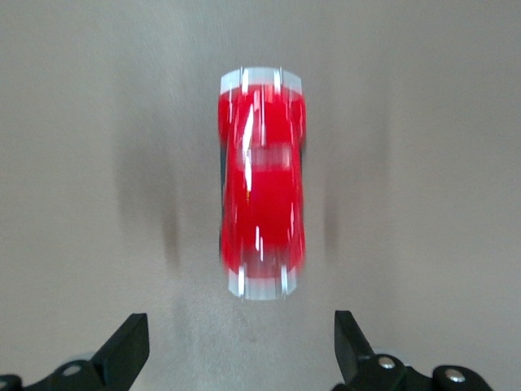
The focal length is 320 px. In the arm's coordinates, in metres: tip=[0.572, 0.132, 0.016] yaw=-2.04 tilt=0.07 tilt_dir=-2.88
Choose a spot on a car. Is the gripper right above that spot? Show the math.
Car: at (261, 110)
Where the gripper would land: (243, 297)
Gap right in the picture ≈ 0.012 m
Gap up in the picture ≈ 0.103 m
Picture right, in the arm's axes = (cos(yaw), sin(yaw)) = (cos(-2.04), sin(-2.04)) = (-0.452, -0.892)
Picture up, in the arm's axes = (-sin(yaw), cos(yaw)) = (0.892, -0.452)
Move = gap right · picture right + gap up · picture up = 0.012 · (-0.452, -0.892) + 0.103 · (0.892, -0.452) = (0.086, -0.057) m
Goal = tip + move = (0.572, 0.132) + (0.086, -0.057) = (0.658, 0.075) m
Distance to move = √(0.086² + (-0.057)²) = 0.103 m
Lined up (within 0.02 m)? 0.103 ≥ 0.02, so no
